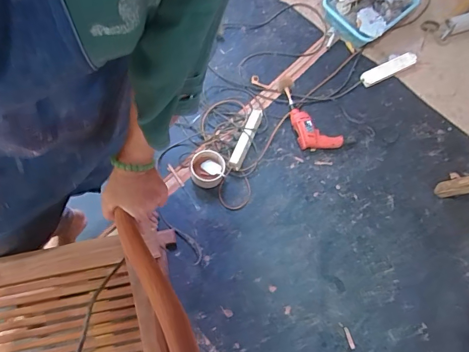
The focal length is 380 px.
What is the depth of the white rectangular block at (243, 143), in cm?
143.3
